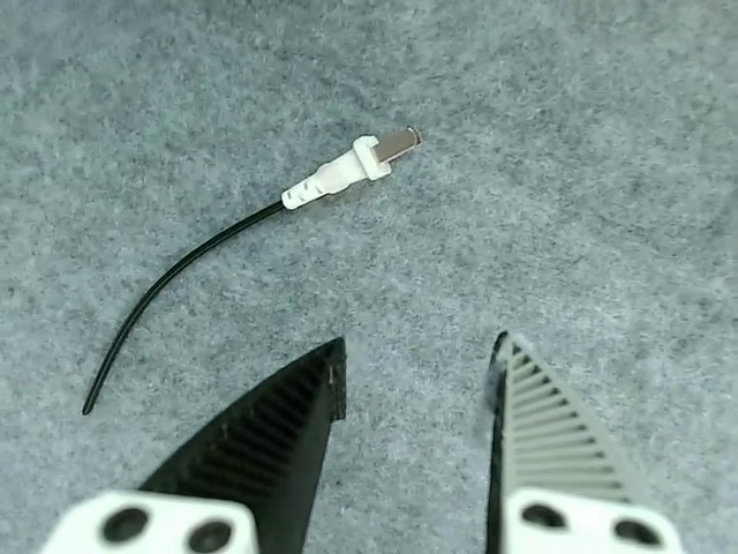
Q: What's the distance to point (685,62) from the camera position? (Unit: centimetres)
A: 16.9 cm
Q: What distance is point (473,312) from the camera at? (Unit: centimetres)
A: 19.1 cm
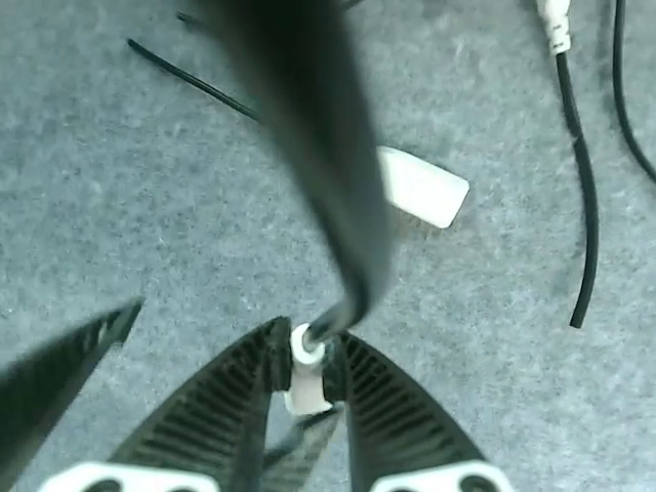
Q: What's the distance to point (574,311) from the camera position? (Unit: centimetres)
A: 21.9 cm
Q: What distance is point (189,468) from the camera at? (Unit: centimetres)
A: 7.7 cm
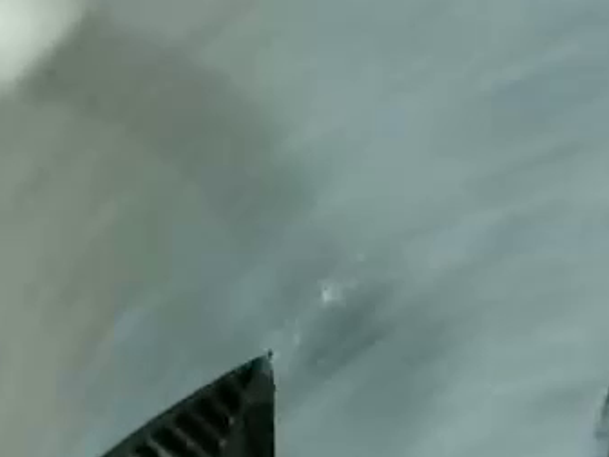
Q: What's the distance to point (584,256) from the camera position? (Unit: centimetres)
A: 17.2 cm
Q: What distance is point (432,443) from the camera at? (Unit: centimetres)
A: 20.0 cm
